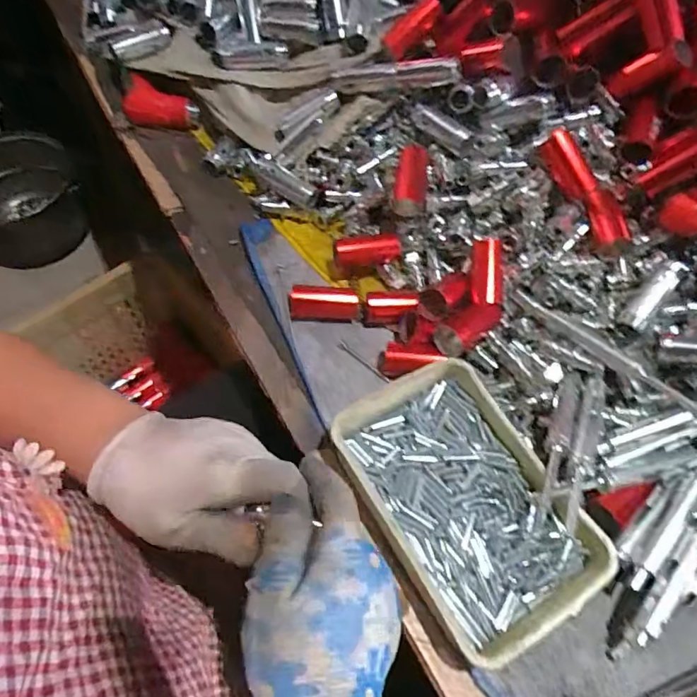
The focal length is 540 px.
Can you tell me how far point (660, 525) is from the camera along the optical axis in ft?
1.322

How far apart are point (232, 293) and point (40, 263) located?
87.7cm

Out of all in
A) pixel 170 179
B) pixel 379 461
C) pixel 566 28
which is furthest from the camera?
pixel 170 179

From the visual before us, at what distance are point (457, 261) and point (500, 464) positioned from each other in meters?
0.215

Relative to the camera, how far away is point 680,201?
0.449 meters

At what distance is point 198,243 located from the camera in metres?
0.545

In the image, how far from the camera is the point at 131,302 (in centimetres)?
93.8

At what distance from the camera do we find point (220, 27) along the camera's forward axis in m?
0.581

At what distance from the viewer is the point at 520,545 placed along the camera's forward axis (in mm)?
405

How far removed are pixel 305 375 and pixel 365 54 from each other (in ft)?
1.091

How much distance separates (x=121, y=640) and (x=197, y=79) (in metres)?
0.536

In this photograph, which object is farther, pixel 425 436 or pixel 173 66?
pixel 173 66

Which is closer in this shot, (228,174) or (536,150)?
(536,150)

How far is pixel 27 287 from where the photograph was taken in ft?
3.823

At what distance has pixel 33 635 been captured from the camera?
238 mm

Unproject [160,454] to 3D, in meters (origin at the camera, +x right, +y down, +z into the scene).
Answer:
(-0.108, 0.061, 0.307)

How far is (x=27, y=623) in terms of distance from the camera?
23.7 centimetres

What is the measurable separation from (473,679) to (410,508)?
0.121 m

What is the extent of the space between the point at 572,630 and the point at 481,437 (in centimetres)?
15.4

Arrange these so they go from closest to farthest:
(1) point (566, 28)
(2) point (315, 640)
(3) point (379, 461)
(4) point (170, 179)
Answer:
(2) point (315, 640) < (3) point (379, 461) < (1) point (566, 28) < (4) point (170, 179)

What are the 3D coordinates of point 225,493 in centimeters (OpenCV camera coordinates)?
(-6.8, 8.0, 29.8)

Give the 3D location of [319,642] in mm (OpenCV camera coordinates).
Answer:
(-13, 134, 243)

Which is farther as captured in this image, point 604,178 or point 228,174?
point 228,174
